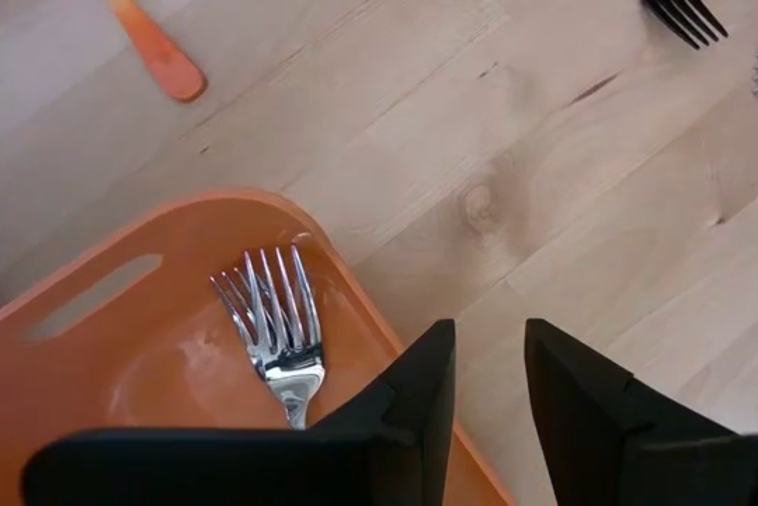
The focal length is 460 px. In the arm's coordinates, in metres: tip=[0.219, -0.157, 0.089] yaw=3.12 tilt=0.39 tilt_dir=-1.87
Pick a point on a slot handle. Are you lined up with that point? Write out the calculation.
Slot handle: at (97, 298)
Spot straight below the gripper: (443, 304)
Offset right in the picture ~ -0.118 m
Offset up in the picture ~ 0.006 m
Picture right, in the arm's axes = (cos(yaw), sin(yaw)) = (cos(3.12), sin(3.12)) = (-1.000, 0.022)
Picture up, in the arm's axes = (-sin(yaw), cos(yaw)) = (-0.022, -1.000)
Move = offset right * picture right + offset up * picture up = -0.118 * (-1.000, 0.022) + 0.006 * (-0.022, -1.000) = (0.118, -0.009) m
Goal = tip + move = (0.219, -0.157) + (0.118, -0.009) = (0.337, -0.166) m
Distance to move = sqrt(0.118**2 + (-0.009)**2) = 0.118 m
Lined up (within 0.02 m)? 0.118 >= 0.02, so no
